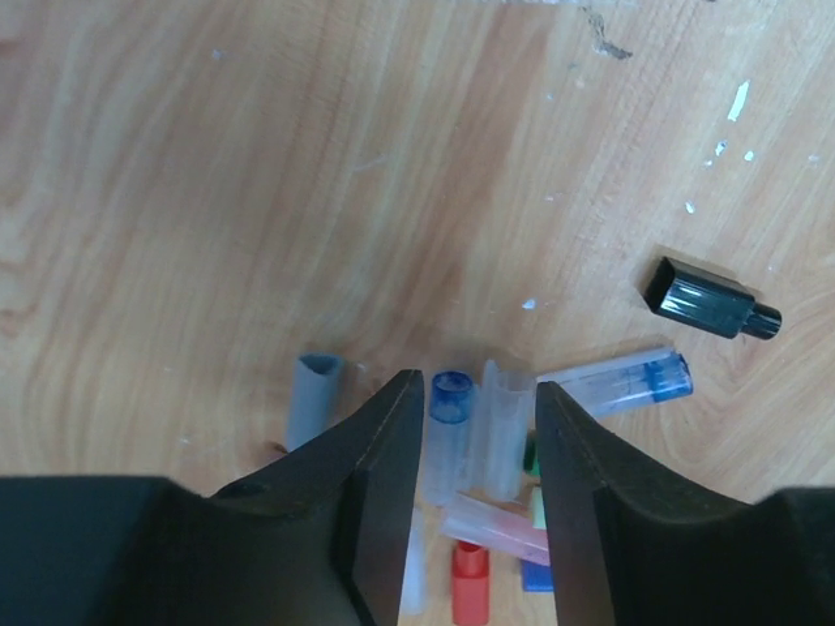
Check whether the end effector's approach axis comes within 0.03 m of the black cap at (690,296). no
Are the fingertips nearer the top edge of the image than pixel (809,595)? yes
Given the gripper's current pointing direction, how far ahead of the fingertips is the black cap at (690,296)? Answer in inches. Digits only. 0.6
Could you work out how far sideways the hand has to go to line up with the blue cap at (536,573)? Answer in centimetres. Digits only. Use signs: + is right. 2.0
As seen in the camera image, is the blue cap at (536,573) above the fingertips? no
